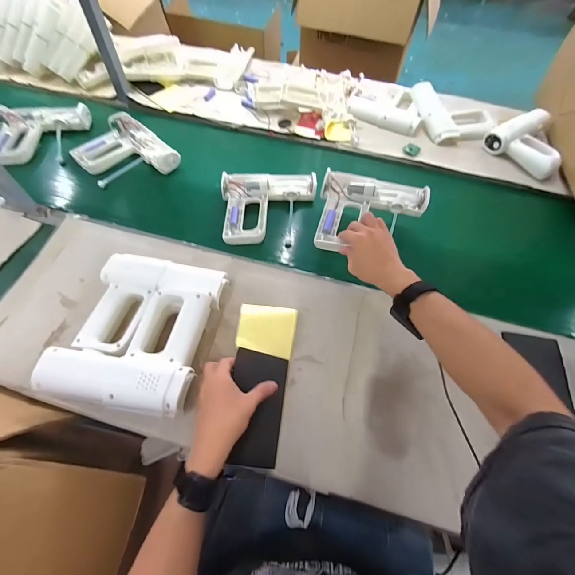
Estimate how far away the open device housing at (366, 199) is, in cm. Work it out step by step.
Endpoints: (321, 185), (428, 206)
Physical size ≈ 21.6 cm
Size in pixels = sqrt((428 - 321)^2 + (206 - 185)^2) = 109 px
Focal length ≈ 300 px
Depth = focal length * physical size / size in pixels = 300 * 21.6 / 109 = 59.4 cm
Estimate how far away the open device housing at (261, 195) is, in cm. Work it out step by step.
Endpoints: (220, 192), (316, 192)
Physical size ≈ 21.7 cm
Size in pixels = 316 - 220 = 96 px
Depth = focal length * physical size / size in pixels = 300 * 21.7 / 96 = 67.8 cm
